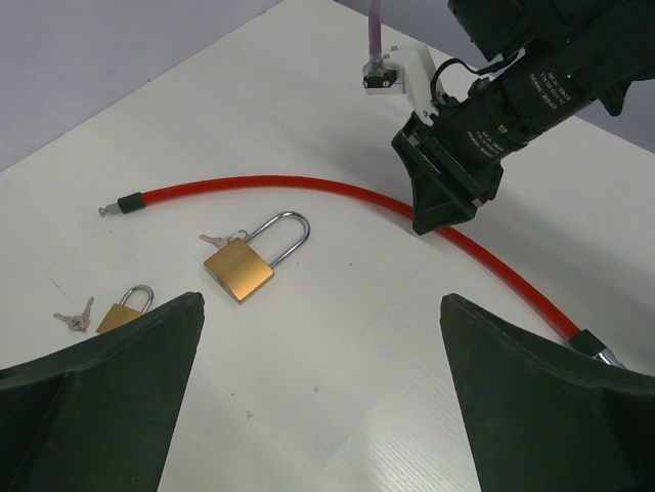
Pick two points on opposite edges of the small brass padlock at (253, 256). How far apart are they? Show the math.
True size: about 11.6 cm
Edges: (221, 283), (303, 216)
Apparent size = sqrt((303 - 221)^2 + (283 - 216)^2) = 106 px
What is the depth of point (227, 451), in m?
0.328
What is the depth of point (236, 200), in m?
0.453
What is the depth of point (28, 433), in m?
0.063
